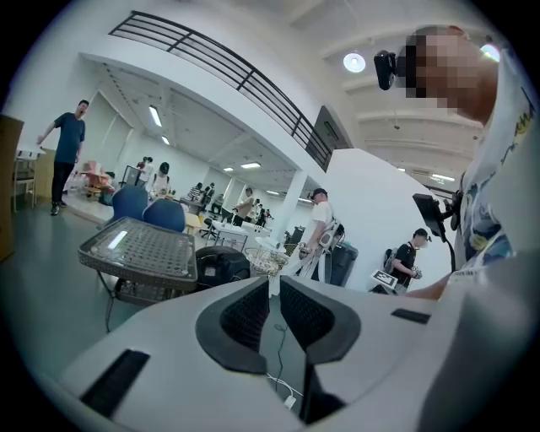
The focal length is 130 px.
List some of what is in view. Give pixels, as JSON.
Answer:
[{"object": "table", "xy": [139, 249]}]

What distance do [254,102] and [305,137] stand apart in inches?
68.88

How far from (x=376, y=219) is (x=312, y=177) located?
196.9 cm

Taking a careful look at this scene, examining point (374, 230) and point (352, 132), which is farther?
point (352, 132)

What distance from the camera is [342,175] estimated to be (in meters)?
3.299

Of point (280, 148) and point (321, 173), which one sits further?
point (321, 173)

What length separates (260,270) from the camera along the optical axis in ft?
4.946

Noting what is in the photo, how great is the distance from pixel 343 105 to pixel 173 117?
565.4 cm

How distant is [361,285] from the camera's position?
232.8 cm

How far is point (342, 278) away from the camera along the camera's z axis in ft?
7.001

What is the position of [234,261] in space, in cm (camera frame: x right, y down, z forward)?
(-28.8, 37.3, 93.5)

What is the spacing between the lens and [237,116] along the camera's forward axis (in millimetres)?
1870

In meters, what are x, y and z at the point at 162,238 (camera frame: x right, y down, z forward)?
(-0.778, 0.175, 0.742)

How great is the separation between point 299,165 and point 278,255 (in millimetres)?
2203

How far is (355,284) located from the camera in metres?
2.419

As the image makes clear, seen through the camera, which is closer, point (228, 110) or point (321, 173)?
point (228, 110)

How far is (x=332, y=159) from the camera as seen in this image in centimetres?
364.4

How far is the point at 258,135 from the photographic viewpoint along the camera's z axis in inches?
89.41
